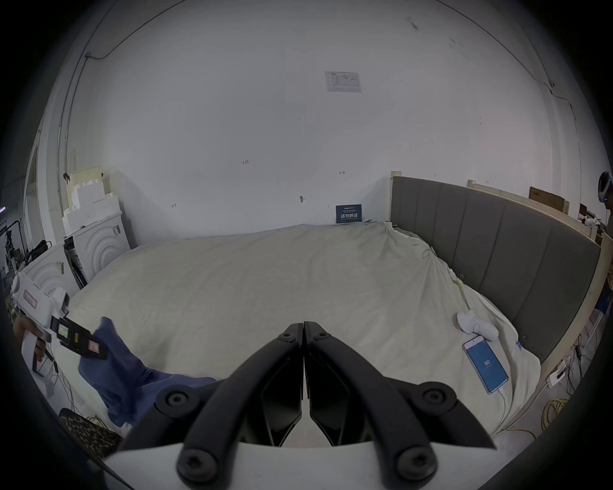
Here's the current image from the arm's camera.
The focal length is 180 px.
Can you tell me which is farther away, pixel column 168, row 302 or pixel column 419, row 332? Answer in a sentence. Of pixel column 168, row 302 and pixel column 419, row 332, the one with the larger depth is pixel column 168, row 302.
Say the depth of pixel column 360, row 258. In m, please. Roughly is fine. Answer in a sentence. Looking through the camera, pixel column 360, row 258 is about 0.69 meters away.
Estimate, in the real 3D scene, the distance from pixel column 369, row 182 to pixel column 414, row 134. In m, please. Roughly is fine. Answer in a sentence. The straight-line distance between pixel column 369, row 182 and pixel column 414, row 134 is 0.52 meters.
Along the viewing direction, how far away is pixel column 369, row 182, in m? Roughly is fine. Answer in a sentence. Looking through the camera, pixel column 369, row 182 is about 1.12 meters away.
